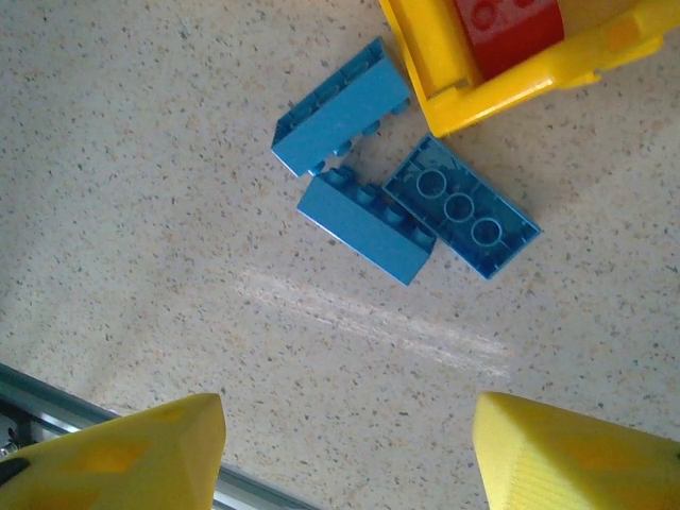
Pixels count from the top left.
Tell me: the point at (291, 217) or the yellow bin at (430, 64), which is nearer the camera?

The yellow bin at (430, 64) is nearer.

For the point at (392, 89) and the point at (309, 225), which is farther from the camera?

It would be the point at (309, 225).

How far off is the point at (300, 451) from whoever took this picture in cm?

Close to 28.0 centimeters.

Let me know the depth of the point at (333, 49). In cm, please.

That's 20.0 centimeters.

